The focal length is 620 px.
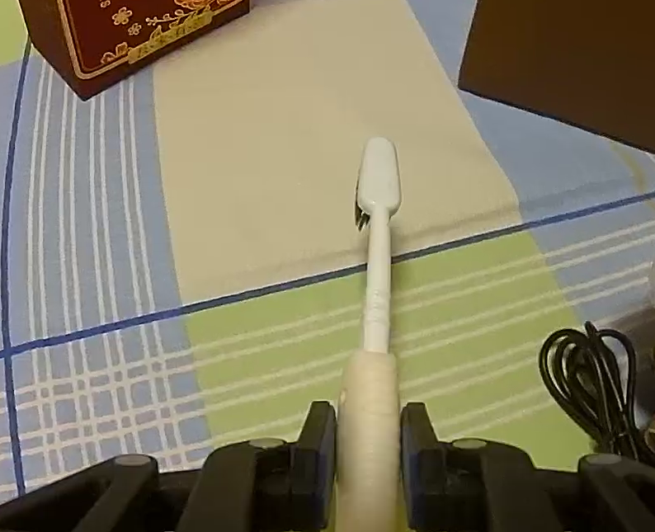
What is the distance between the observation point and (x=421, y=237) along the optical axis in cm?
24.7

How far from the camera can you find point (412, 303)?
0.231 m

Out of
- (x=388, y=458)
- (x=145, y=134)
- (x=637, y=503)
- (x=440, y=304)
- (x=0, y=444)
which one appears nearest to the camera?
(x=637, y=503)

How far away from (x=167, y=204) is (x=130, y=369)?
0.239 ft

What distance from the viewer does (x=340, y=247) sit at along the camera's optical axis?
24.2 cm

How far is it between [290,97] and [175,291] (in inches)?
4.41

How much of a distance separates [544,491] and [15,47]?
0.337 m

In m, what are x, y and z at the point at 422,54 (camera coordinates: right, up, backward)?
(0.049, 0.111, -0.305)

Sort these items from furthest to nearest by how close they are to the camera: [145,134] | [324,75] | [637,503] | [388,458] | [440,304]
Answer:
1. [324,75]
2. [145,134]
3. [440,304]
4. [388,458]
5. [637,503]

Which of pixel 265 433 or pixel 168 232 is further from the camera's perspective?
pixel 168 232

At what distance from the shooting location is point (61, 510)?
8.0cm

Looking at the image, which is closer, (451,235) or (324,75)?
(451,235)

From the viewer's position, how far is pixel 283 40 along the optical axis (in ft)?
1.000

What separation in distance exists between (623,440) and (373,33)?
236mm

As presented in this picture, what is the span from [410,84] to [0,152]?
0.202 m

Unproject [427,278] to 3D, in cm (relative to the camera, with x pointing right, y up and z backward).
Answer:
(3.9, -0.5, -23.7)

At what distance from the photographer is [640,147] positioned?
0.278m

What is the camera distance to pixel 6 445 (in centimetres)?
19.3

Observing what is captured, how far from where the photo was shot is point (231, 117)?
10.83 inches

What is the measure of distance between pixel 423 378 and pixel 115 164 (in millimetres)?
159

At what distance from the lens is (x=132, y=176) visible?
0.840 feet

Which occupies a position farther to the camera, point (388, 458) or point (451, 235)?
point (451, 235)

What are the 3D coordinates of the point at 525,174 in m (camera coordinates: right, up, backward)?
(0.089, 0.042, -0.266)
